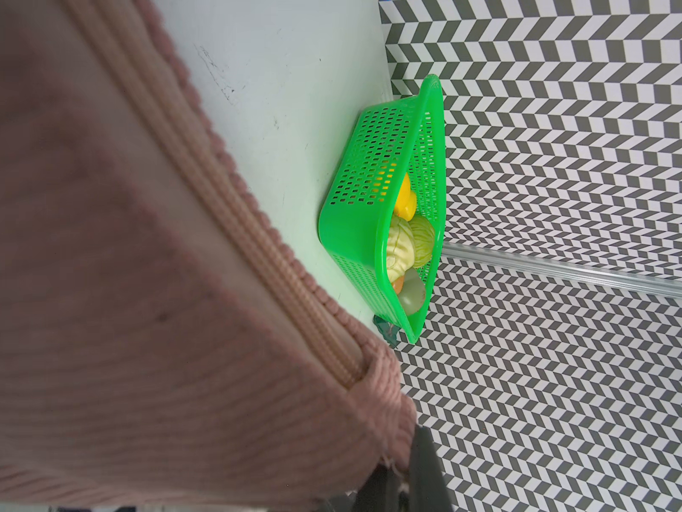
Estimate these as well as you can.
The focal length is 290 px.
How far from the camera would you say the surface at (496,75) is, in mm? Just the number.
400
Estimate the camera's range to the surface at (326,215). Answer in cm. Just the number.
32.4
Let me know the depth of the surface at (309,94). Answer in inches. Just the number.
11.7
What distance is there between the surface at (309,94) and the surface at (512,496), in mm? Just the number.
791
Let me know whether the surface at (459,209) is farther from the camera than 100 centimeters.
no
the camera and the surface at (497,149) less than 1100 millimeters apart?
yes
